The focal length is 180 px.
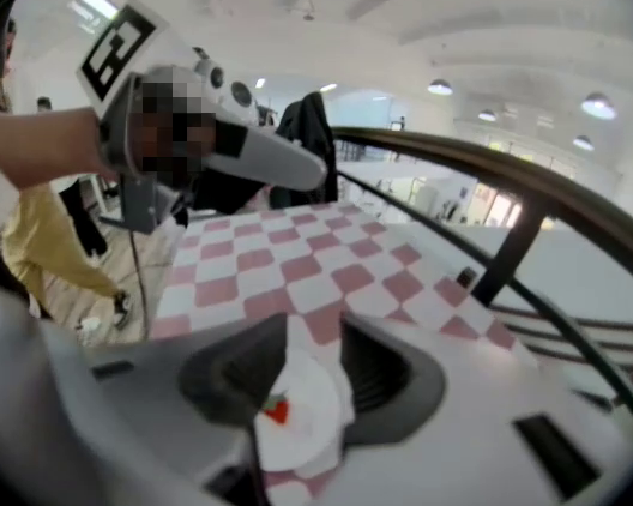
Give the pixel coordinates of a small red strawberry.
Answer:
(275, 411)

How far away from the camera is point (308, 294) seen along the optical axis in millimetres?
341

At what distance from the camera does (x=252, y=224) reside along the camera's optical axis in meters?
0.53

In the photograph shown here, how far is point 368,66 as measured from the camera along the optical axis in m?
2.94

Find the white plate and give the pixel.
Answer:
(313, 398)

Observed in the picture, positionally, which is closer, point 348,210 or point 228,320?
point 228,320

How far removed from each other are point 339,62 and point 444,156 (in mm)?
4794

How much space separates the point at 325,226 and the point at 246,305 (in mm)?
328

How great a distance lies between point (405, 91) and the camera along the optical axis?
3.54 meters

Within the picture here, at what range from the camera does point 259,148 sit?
95 mm

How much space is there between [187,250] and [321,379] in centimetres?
42.9

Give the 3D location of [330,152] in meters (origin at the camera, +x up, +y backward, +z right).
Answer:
(0.406, -0.661, 0.058)

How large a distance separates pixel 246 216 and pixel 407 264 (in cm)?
50.5

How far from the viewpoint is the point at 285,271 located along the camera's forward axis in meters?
0.39

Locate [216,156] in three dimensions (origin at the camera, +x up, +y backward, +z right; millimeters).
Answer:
(57, -90, -61)

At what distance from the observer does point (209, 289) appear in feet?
1.08

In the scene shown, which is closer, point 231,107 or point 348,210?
point 348,210

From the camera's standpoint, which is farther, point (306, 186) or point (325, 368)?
point (325, 368)

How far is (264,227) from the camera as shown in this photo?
1.712ft
